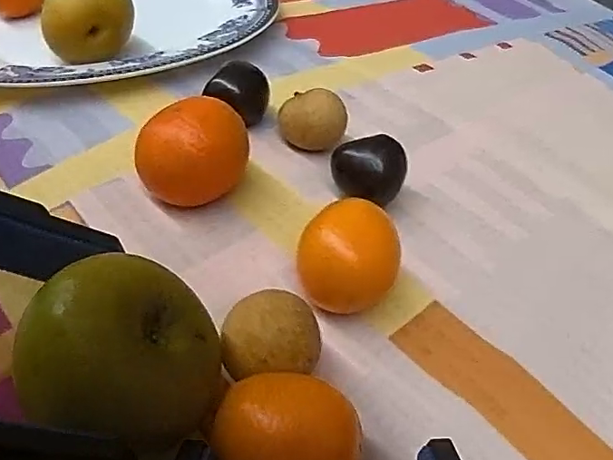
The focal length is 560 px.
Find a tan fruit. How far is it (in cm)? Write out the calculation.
Pixel: (309, 119)
Endpoints: (277, 119), (346, 119)
Size in the image = 346 - 277 = 69 px
Real size ~ 2.8 cm
Depth = focal length * real size / size in the image = 560 * 2.8 / 69 = 22.7 cm
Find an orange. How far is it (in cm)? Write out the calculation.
Pixel: (285, 430)
Endpoints: (209, 439), (360, 439)
Size in the image = 360 - 209 = 151 px
Real size ~ 3.4 cm
Depth = focal length * real size / size in the image = 560 * 3.4 / 151 = 12.6 cm
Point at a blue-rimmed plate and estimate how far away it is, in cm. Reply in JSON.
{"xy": [199, 8], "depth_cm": 30.6}
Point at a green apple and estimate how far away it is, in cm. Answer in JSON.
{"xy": [118, 348], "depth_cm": 10.6}
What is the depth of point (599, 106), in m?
0.313
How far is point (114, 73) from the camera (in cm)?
22.6
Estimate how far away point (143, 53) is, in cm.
25.6
